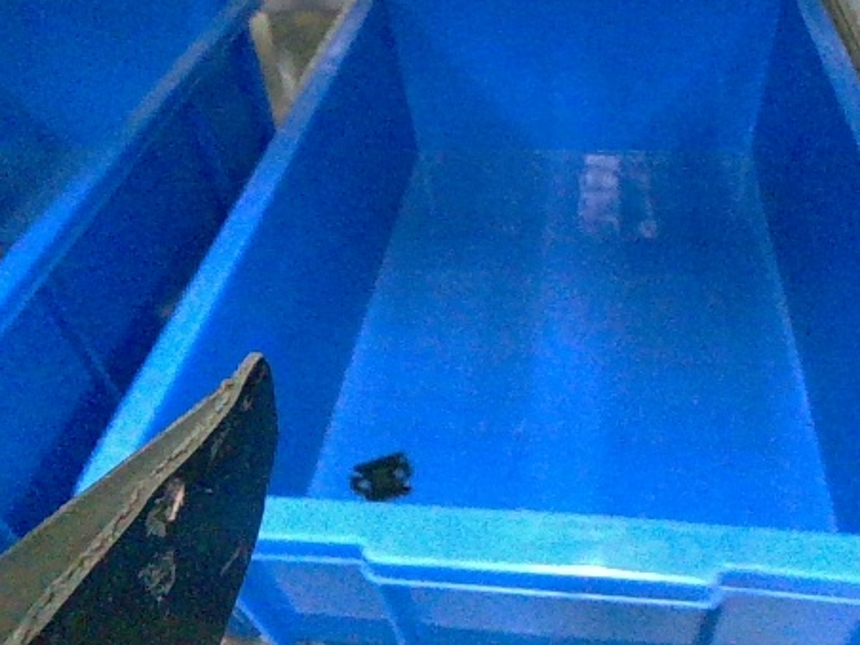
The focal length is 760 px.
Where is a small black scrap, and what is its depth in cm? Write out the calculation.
Position in the image: (379, 480)
Endpoints: (352, 489), (411, 469)
Span in the image = sqrt((411 - 352)**2 + (489 - 469)**2) = 62 px
Actual span ~ 3.7 cm
Depth = focal length * actual span / span in the image = 760 * 3.7 / 62 = 45.4 cm
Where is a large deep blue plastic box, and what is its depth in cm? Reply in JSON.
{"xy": [575, 242], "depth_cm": 63.6}
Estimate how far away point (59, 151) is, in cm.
79.4
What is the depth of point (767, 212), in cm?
63.9
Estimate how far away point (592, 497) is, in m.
0.454
